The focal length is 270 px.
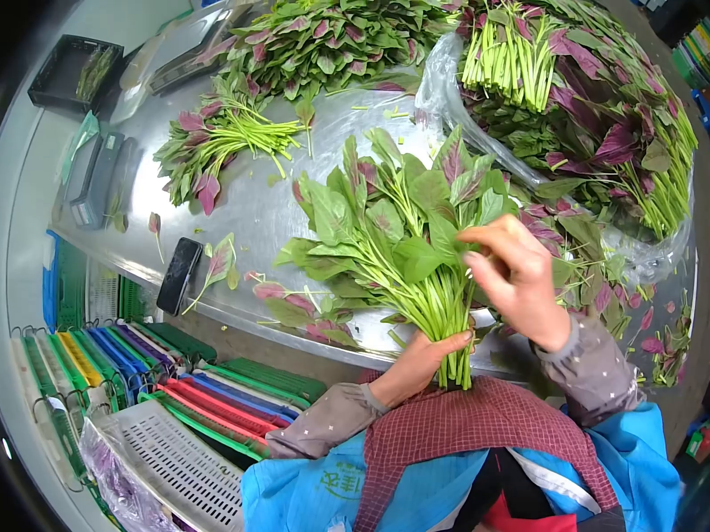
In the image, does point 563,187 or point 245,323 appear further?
point 245,323

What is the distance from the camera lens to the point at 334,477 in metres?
0.189

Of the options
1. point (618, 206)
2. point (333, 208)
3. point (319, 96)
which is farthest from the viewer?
point (319, 96)

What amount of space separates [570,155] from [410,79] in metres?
0.346

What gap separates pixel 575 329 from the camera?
19.0cm

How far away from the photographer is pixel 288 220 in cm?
48.6

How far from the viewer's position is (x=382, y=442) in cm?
22.3

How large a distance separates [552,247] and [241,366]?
51.07 inches

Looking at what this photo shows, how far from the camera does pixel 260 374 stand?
45.14 inches

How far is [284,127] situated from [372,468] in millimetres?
558

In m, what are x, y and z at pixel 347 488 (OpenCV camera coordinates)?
(-0.011, 0.195, 0.180)

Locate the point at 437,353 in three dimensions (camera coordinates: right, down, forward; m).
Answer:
(0.095, 0.102, 0.295)

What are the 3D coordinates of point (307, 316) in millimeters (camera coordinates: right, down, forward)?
(-83, 87, 463)

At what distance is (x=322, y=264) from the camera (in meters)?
0.322

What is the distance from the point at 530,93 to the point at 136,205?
3.764ft

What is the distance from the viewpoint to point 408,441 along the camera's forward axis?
0.214 metres

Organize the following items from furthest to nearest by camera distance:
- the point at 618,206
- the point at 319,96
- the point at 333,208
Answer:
the point at 319,96 > the point at 618,206 > the point at 333,208

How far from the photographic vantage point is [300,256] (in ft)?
1.100

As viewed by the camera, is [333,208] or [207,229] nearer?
[333,208]

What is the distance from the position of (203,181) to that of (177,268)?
19.4 cm

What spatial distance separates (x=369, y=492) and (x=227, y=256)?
1.547 feet

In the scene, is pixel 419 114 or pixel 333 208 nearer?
pixel 333 208

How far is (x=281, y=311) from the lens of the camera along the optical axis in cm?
47.4
